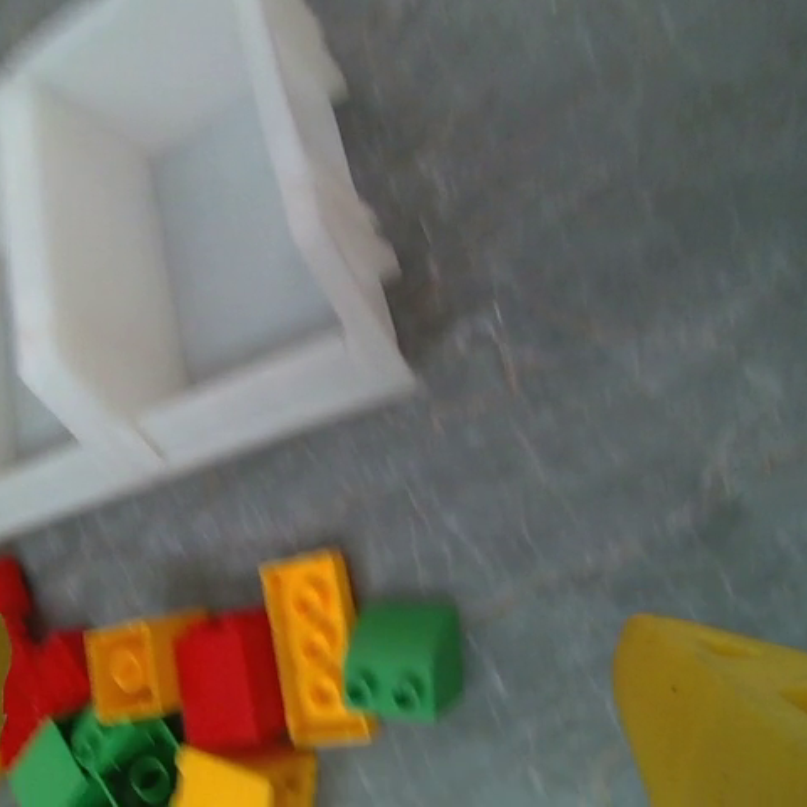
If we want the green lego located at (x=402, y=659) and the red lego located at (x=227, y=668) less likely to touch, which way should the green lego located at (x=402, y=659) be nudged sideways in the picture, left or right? right
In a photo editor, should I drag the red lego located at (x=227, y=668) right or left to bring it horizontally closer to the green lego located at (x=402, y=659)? right
